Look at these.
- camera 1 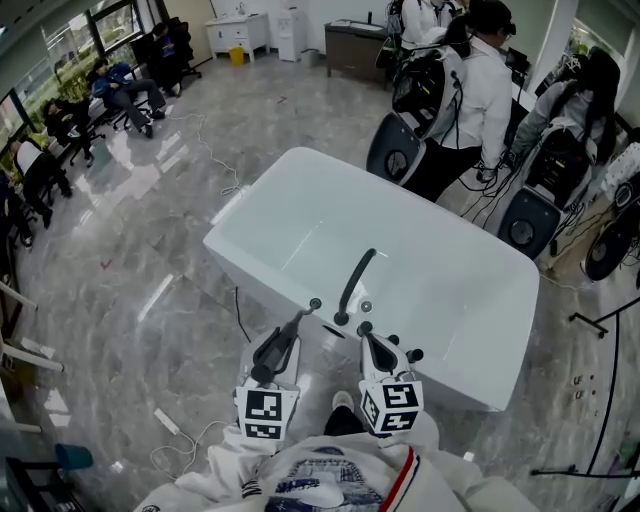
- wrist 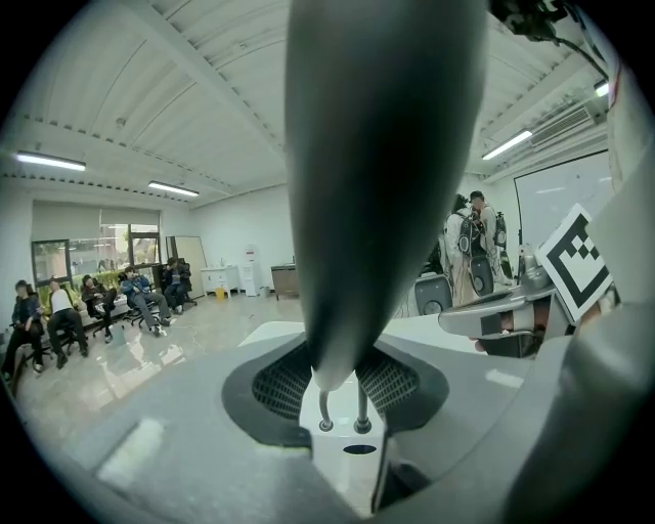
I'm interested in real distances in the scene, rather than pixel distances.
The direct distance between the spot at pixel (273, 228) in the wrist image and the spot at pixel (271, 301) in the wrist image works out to 1.66 m.
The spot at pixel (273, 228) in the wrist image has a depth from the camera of 3.49 m.
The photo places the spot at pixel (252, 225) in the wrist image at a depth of 3.50 m.
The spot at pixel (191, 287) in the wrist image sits 3.15 m from the camera.
